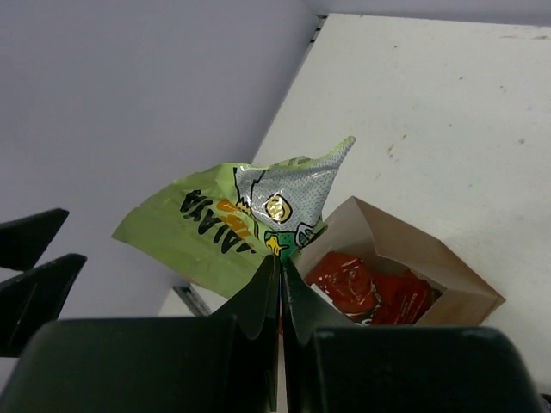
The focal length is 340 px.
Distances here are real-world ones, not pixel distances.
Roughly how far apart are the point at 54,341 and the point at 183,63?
27.50 inches

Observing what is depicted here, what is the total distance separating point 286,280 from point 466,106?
0.52 m

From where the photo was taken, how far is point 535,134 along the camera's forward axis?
1.458 feet

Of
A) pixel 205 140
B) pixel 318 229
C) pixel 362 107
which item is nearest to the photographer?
pixel 318 229

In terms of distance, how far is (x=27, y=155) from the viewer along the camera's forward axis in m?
0.55

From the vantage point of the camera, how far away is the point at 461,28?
540mm

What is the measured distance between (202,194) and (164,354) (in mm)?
123

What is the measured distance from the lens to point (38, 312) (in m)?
0.27

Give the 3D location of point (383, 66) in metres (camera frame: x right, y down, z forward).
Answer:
(0.186, -0.267, 0.618)

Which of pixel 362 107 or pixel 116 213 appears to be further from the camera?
pixel 116 213

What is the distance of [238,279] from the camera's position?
15.1cm

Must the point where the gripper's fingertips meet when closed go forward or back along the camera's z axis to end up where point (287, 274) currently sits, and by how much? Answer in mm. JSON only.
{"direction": "back", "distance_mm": 36}

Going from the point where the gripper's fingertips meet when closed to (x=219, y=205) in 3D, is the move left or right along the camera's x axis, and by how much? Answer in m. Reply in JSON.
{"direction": "left", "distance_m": 0.026}

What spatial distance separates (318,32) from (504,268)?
629 millimetres

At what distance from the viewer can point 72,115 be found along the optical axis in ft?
1.85

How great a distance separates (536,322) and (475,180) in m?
0.20

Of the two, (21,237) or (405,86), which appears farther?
(405,86)

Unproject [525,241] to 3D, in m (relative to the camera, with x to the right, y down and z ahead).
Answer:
(0.308, 0.037, 0.423)

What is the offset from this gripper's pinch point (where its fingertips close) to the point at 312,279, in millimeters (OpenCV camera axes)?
(31, 48, 181)

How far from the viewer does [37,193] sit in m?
0.58

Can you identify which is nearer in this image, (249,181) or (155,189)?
(249,181)

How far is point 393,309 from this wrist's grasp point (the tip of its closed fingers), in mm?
212

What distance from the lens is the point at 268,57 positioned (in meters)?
0.76

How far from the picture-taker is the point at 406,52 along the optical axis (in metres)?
0.59

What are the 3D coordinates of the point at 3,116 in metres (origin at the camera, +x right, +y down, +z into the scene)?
(-0.423, -0.144, 0.506)

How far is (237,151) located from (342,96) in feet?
0.92

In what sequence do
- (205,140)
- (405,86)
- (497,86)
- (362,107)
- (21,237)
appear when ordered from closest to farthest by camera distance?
1. (21,237)
2. (497,86)
3. (405,86)
4. (362,107)
5. (205,140)
